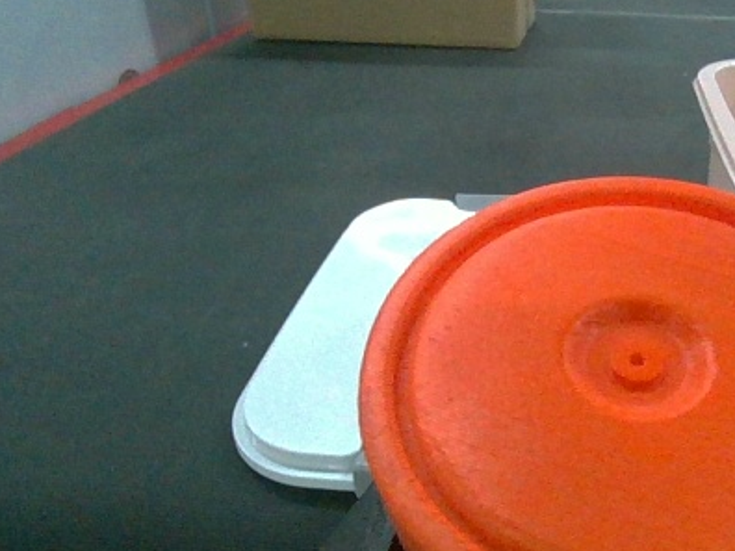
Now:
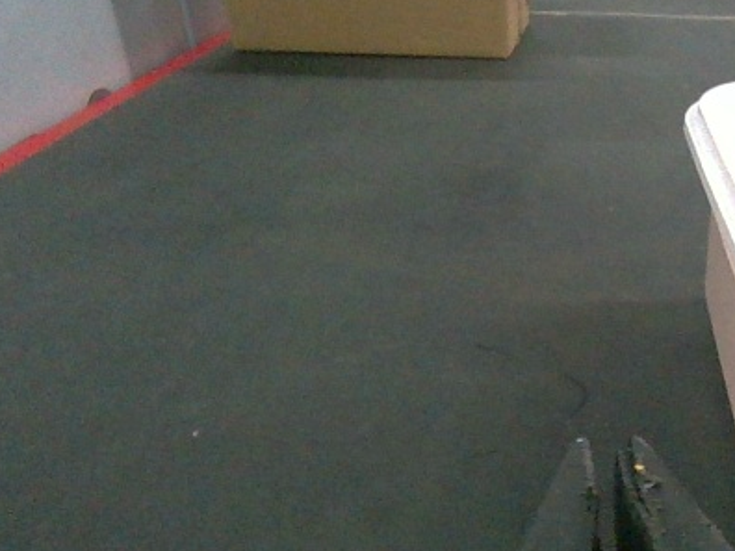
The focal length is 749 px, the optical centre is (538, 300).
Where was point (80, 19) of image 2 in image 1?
[114, 2]
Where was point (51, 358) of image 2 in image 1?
[107, 285]
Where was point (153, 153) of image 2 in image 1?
[185, 123]
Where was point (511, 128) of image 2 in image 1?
[522, 107]
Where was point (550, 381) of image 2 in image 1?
hidden
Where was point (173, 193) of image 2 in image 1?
[207, 157]
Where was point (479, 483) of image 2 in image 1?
hidden
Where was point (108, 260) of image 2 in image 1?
[152, 209]
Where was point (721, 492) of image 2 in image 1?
hidden
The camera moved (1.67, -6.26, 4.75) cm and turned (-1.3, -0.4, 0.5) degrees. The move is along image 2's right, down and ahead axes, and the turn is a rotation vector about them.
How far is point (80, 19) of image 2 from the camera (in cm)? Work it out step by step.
In image 1: (114, 2)
Lens distortion: small
Corrected for the turn = (114, 2) rotated by (1.3, 0.4, -0.5) degrees = (114, -13)
Shift in x = 114 − 80 = 34 px
Pixels from centre = 114 − 538 = -424 px
Depth = (focal length × move right − pixels from centre × move ahead) ÷ shift = (749 × 1.67 − (-424) × 4.75) ÷ 34 = (1250.83 − (-2014)) ÷ 34 = 3264.83 ÷ 34 = 96.0 cm
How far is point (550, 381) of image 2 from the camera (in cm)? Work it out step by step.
In image 1: hidden, so can't triangulate
Depth ≈ 49.6 cm
